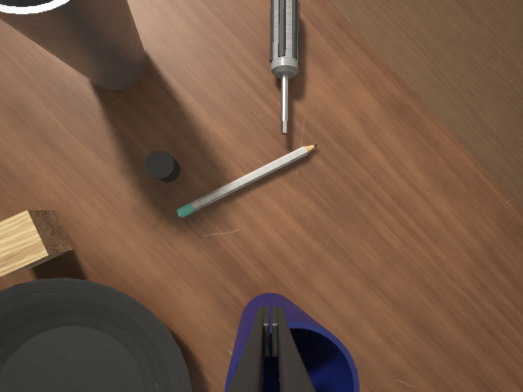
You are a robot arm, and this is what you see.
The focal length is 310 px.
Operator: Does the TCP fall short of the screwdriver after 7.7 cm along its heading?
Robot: yep
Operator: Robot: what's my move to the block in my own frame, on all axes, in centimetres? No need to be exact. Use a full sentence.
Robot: In the end effector's own frame, reaching the block takes a move of 16 cm left, 2 cm up and 8 cm forward.
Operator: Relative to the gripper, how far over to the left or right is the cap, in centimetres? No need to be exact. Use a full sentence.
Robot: To be in line with the cap, the fingertips should slide 8 cm left.
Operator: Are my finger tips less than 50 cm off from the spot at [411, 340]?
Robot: yep
